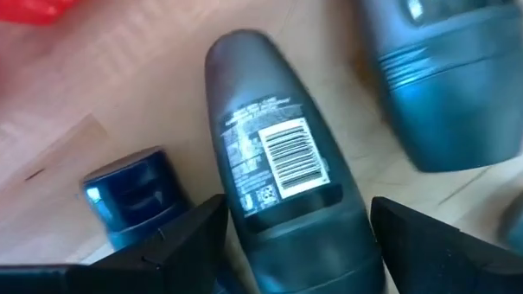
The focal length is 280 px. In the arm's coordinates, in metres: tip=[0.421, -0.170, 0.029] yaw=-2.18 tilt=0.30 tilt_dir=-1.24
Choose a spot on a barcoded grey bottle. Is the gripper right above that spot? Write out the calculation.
Barcoded grey bottle: at (271, 156)
Spot straight below the gripper: (300, 207)
Error right in the picture ≈ -0.015 m
Error up in the picture ≈ 0.023 m
Picture right, in the arm's axes = (cos(yaw), sin(yaw)) = (cos(-2.18), sin(-2.18)) = (-0.572, -0.820)
Picture up, in the arm's axes = (-sin(yaw), cos(yaw)) = (0.820, -0.572)
Move = error right × picture right + error up × picture up = -0.015 × (-0.572, -0.820) + 0.023 × (0.820, -0.572) = (0.027, -0.001) m
New position = tip + move = (0.421, -0.170) + (0.027, -0.001) = (0.448, -0.171) m
Length of the move = √(0.027² + (-0.001)²) = 0.027 m
Lined up (within 0.02 m)? 0.027 ≥ 0.02, so no
